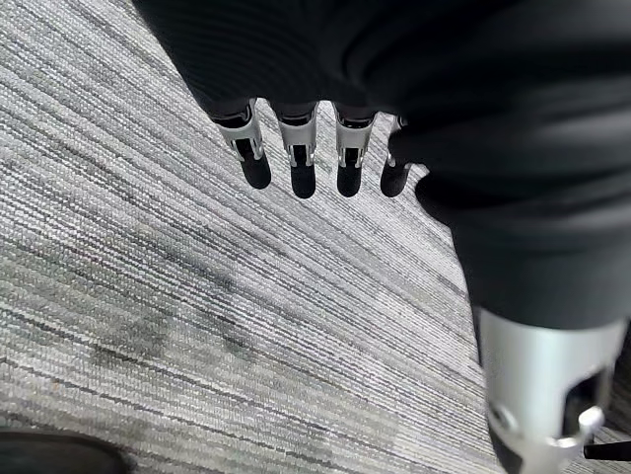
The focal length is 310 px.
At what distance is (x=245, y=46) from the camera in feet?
0.234

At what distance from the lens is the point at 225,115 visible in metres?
0.123

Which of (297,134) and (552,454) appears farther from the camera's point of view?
(297,134)

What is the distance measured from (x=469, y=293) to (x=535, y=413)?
0.096 ft

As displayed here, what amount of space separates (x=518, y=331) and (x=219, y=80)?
95mm

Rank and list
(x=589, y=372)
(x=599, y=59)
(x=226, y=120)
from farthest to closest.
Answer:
(x=226, y=120) > (x=589, y=372) > (x=599, y=59)

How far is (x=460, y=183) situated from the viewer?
0.053 meters

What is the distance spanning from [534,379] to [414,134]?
0.054m

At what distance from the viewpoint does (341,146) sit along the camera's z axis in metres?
0.146

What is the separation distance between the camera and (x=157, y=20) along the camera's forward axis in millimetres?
66

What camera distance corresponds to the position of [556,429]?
65 mm

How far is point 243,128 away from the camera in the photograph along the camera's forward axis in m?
0.139

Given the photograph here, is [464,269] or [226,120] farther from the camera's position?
[226,120]

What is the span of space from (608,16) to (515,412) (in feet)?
0.234

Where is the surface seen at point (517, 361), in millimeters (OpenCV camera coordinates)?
(39, 21, 62)

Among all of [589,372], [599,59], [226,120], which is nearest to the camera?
[599,59]

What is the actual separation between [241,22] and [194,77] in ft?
0.095

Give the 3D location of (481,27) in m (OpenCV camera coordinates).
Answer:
(0.020, -0.029, 0.039)

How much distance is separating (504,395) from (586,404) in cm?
1.4

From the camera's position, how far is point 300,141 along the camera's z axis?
0.156 m

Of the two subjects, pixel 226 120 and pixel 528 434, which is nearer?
pixel 528 434

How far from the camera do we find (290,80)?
0.264ft

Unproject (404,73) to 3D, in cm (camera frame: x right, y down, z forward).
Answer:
(1.3, -3.0, 5.1)
